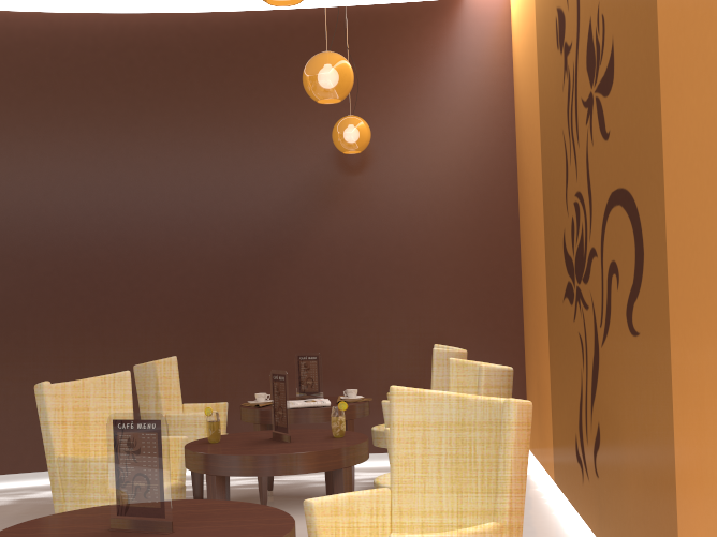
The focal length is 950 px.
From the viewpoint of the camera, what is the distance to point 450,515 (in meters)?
3.09

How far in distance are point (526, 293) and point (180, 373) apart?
2.86 meters

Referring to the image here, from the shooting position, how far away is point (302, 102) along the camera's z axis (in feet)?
26.0

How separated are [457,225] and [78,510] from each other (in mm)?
5303

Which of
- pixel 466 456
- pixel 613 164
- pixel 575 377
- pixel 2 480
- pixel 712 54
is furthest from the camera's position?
pixel 2 480

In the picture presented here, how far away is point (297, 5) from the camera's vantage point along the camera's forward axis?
26.7 ft

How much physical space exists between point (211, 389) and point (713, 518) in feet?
18.0

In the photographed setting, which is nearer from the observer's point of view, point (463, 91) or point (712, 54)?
point (712, 54)

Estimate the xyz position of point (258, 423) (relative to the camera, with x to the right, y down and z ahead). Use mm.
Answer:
(-644, 999, 6048)

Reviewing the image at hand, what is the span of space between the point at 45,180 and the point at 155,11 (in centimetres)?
172

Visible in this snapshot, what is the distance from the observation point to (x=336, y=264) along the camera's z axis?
25.8ft

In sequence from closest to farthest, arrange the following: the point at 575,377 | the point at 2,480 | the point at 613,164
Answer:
the point at 613,164
the point at 575,377
the point at 2,480

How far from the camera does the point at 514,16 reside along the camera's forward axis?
25.1 feet

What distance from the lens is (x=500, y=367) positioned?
4.29 m

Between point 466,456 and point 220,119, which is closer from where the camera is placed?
point 466,456

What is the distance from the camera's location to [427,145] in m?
7.90

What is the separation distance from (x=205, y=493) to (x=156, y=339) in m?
1.51

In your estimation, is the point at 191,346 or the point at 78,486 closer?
the point at 78,486

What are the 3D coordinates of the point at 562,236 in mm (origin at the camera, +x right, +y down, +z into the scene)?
(1165, -181, 5496)

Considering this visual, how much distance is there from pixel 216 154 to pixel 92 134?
101cm

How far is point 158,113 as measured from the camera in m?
7.84

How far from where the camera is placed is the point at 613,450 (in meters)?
4.22

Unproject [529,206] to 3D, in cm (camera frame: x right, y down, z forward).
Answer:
(126, -45, 708)
